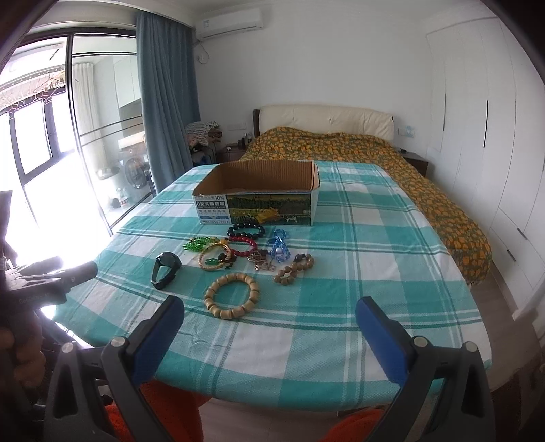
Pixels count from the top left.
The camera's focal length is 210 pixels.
Question: Which object lies further away from the lens, pixel (390, 215) or pixel (284, 282)?
Answer: Pixel (390, 215) is farther.

Question: Which object lies further away from the lens, pixel (408, 238) or pixel (339, 101)?
Answer: Pixel (339, 101) is farther.

Question: Which object lies further away from the lens, pixel (298, 128) or pixel (406, 352)?
Answer: Pixel (298, 128) is farther.

